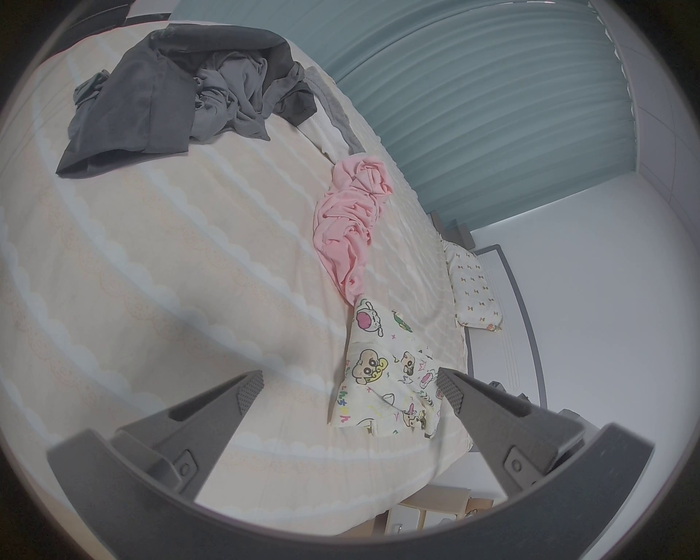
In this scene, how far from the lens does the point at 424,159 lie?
46.80 inches

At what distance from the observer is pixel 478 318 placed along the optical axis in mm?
994

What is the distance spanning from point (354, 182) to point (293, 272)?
0.739 ft

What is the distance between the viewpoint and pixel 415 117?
964 mm

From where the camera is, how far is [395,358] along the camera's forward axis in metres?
0.25

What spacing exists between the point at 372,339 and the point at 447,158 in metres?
1.50

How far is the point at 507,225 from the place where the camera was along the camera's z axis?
136.0 centimetres

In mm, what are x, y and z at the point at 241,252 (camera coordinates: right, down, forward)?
(-112, -29, 179)

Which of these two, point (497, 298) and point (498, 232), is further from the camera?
point (498, 232)

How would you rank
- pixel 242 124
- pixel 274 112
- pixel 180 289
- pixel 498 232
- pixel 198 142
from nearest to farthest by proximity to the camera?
pixel 180 289, pixel 198 142, pixel 242 124, pixel 274 112, pixel 498 232

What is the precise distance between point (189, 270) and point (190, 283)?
12mm

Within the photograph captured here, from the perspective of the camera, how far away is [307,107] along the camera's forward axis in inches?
10.71

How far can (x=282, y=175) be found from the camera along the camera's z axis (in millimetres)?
257

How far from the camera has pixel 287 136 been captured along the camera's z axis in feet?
0.96

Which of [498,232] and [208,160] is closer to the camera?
[208,160]

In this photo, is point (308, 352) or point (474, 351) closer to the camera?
point (308, 352)

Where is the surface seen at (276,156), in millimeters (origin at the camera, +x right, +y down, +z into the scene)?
(-115, -197, 258)

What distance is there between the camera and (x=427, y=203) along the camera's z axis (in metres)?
1.48

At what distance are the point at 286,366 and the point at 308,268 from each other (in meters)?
0.13

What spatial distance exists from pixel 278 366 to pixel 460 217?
1.86m

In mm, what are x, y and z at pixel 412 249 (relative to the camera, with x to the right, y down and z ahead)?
(232, -109, 662)

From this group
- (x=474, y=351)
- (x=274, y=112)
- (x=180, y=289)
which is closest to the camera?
(x=180, y=289)

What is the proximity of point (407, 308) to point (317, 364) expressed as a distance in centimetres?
29.9
